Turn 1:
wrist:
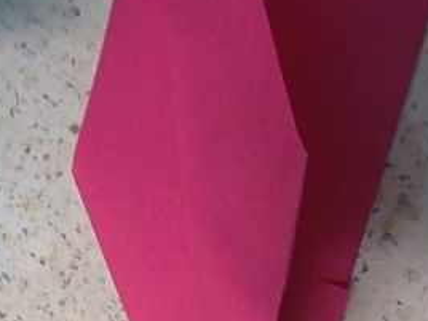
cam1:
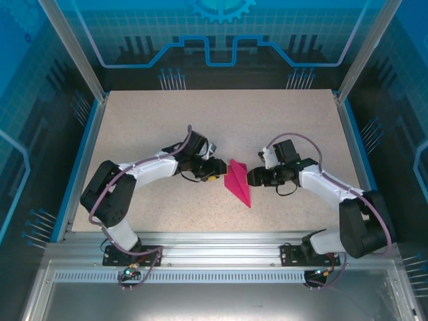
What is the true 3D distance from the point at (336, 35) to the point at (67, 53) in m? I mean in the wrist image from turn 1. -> about 0.091m
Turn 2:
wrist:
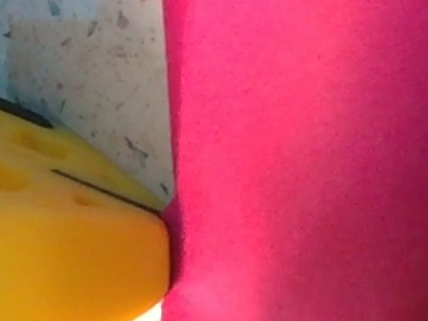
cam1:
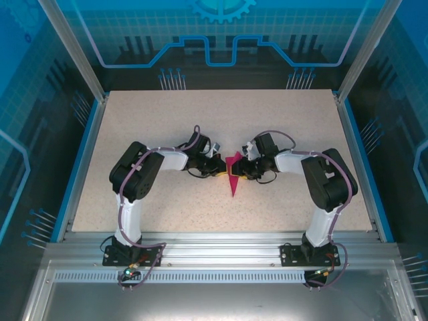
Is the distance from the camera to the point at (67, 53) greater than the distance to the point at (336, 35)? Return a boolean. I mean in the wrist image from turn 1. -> true
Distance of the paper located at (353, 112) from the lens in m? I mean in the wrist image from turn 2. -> about 0.080m
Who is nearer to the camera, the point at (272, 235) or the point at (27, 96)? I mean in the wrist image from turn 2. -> the point at (272, 235)
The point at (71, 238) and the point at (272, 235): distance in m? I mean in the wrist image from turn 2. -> about 0.029m
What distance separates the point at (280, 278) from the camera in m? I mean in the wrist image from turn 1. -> about 0.147m
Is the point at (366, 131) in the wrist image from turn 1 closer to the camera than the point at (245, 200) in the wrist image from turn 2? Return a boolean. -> false
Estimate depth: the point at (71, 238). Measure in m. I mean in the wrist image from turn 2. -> about 0.090m
